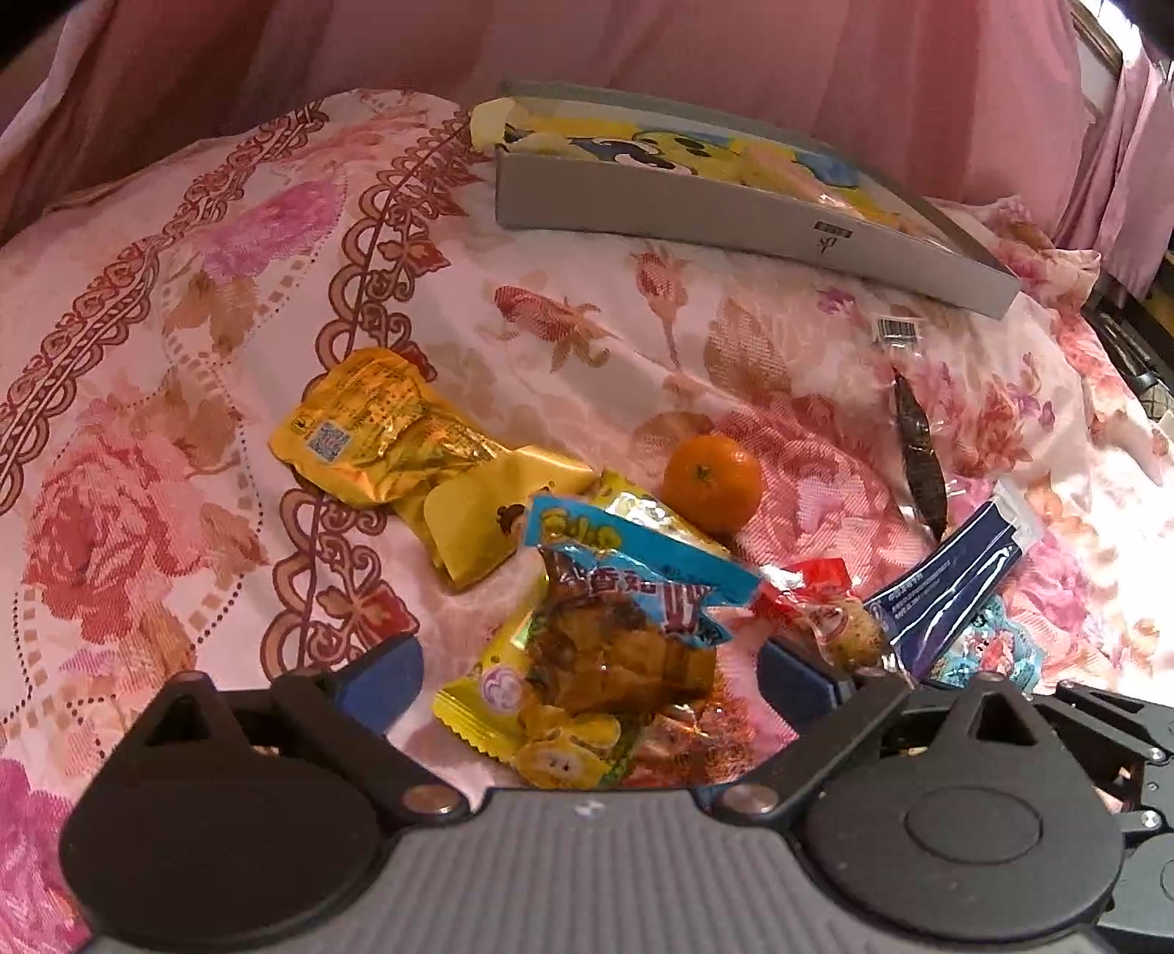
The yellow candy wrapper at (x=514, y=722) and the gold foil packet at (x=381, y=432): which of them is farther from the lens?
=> The gold foil packet
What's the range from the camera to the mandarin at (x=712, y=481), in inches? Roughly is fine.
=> 7 in
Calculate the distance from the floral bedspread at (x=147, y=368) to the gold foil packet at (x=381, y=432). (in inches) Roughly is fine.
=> 5 in
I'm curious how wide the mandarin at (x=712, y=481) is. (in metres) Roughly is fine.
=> 0.04 m
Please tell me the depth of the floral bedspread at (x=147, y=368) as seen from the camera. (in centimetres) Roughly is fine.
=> 17 cm
